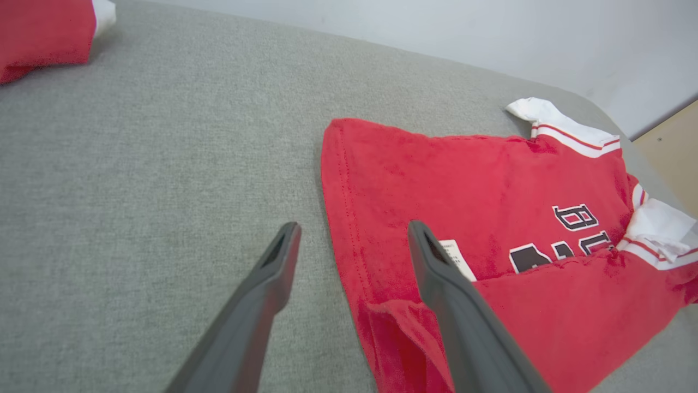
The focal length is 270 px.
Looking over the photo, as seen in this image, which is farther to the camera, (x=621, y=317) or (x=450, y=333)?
(x=621, y=317)

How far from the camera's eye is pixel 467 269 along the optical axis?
0.582 ft

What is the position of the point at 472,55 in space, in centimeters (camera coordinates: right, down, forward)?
(28.6, -30.8, 61.6)

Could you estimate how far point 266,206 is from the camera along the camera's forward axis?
0.529 feet

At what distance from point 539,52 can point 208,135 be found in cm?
79.7

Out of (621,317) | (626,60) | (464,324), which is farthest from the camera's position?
(626,60)

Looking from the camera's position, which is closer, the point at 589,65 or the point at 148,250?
the point at 148,250

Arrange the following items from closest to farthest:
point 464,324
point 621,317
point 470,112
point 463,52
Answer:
point 464,324 → point 621,317 → point 470,112 → point 463,52

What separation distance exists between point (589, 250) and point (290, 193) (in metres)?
0.258

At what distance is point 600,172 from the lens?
0.986 ft

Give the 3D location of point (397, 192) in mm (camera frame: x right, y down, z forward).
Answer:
(35, 3, 192)

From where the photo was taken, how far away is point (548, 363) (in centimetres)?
15.3

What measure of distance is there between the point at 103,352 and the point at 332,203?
12.6 cm

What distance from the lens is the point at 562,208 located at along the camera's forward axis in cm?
24.6

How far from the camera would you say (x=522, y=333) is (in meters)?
0.157

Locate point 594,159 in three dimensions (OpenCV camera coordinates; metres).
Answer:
(0.292, -0.034, 0.310)

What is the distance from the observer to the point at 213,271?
13.3 cm

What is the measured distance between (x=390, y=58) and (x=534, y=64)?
57.8cm

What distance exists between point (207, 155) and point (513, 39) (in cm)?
71.1

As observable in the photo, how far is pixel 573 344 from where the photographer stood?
6.53 inches

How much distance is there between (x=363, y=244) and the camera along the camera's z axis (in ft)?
0.532

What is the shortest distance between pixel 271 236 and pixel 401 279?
79 mm

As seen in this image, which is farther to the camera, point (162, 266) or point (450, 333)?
point (162, 266)
